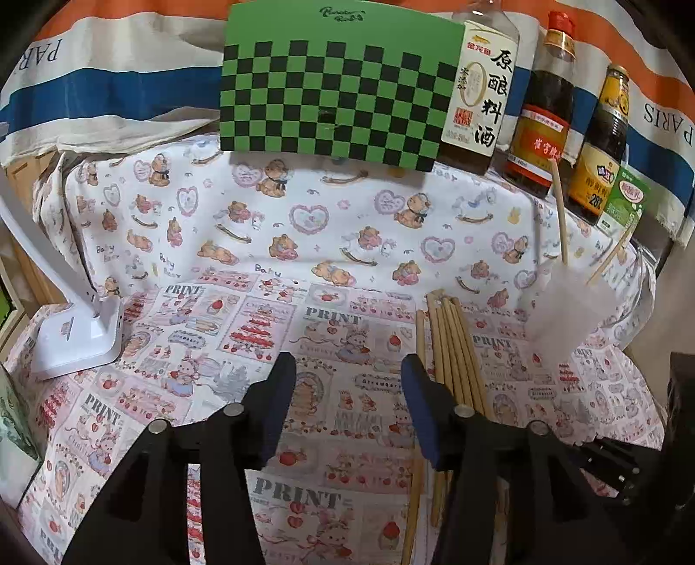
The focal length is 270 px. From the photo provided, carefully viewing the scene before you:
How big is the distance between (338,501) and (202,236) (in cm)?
26.8

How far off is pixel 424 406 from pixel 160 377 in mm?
199

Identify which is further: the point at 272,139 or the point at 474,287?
the point at 474,287

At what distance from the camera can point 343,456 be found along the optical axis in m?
0.152

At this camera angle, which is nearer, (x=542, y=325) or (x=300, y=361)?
(x=300, y=361)

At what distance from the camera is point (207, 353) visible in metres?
0.198

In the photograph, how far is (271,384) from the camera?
9.0 centimetres

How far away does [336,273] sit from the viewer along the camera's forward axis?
28.4cm

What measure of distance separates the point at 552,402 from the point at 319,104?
34.1 centimetres

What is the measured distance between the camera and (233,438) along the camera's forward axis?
0.212 feet

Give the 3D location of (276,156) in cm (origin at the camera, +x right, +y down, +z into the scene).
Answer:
(-6.0, -11.5, 20.4)

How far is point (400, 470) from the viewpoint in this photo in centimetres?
14.7

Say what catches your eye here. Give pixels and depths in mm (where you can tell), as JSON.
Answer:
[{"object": "green checkered box", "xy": [335, 83], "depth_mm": 145}, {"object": "green carton", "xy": [626, 204]}]

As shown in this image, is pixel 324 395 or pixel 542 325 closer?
pixel 324 395

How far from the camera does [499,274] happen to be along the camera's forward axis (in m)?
0.273

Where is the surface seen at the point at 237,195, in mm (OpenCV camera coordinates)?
(-102, -89, 225)

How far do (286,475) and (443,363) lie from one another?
0.526 feet

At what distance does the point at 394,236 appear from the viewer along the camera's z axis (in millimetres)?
255
